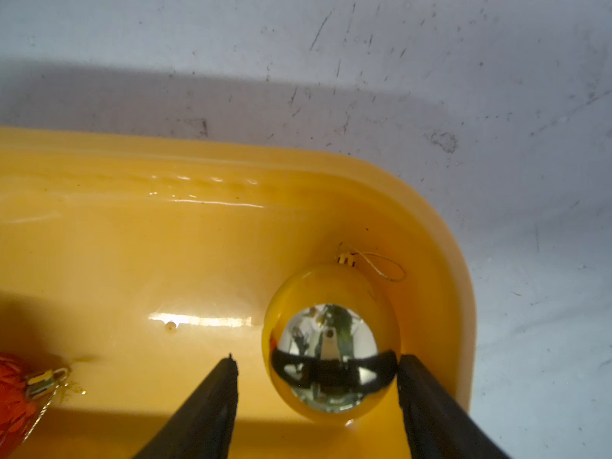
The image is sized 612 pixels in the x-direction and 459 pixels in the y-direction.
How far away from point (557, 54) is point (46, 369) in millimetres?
313

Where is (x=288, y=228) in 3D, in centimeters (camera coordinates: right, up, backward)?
(-0.9, 0.1, -13.5)

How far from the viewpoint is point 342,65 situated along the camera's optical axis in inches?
5.11

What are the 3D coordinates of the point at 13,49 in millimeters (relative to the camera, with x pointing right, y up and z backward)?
(-145, 84, -132)

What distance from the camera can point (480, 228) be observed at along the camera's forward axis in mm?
137

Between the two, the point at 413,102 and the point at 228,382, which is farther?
the point at 413,102

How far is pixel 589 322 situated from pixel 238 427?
0.684ft

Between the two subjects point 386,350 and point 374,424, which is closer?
point 386,350

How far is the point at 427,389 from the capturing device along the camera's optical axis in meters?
0.074

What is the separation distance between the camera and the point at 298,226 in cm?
13.4

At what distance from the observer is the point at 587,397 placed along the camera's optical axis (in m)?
0.147

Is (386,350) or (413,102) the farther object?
(413,102)

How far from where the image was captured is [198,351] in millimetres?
144

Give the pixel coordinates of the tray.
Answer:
(410, 190)

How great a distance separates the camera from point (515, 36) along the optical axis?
0.127 m

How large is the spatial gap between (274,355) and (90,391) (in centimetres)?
12.4

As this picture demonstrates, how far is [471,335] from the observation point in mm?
75

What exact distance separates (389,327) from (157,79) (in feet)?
0.505
